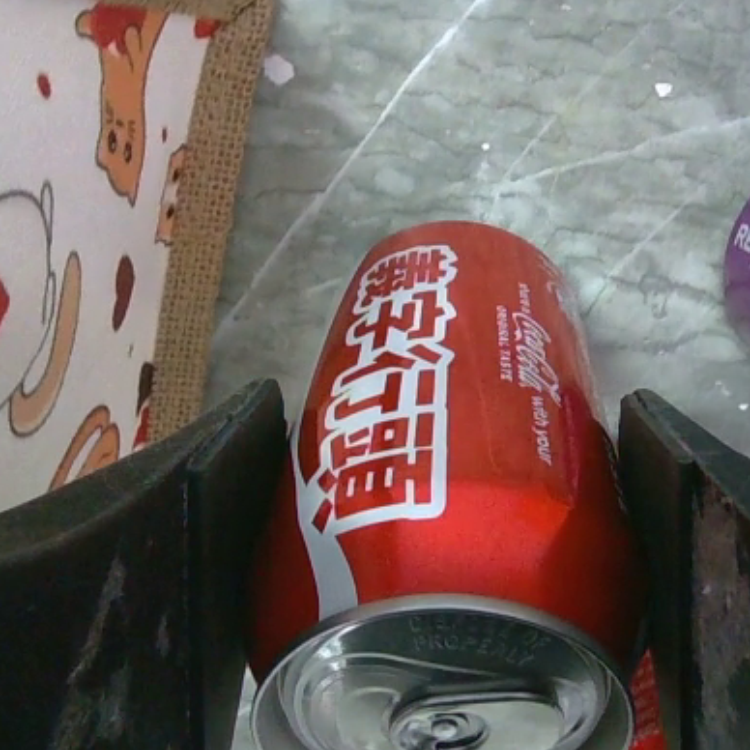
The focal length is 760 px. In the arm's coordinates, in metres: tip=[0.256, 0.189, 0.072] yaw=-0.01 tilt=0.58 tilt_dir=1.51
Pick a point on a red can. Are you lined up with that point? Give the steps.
Red can: at (449, 578)
Spot straight below the gripper: (472, 393)
Error right in the image ≈ -0.004 m
Error up in the image ≈ -0.001 m
Image right, in the arm's axes = (cos(yaw), sin(yaw)) = (cos(-0.01), sin(-0.01)) = (1.000, -0.010)
Image up, in the arm's axes = (-sin(yaw), cos(yaw)) = (0.010, 1.000)
Move = error right × image right + error up × image up = -0.004 × (1.000, -0.010) + (-0.001) × (0.010, 1.000) = (-0.004, -0.001) m
New position = tip + move = (0.256, 0.189) + (-0.004, -0.001) = (0.252, 0.188) m
Distance to move = √((-0.004)² + (-0.001)²) = 0.004 m
Lined up (within 0.02 m)? 0.004 < 0.02, so yes
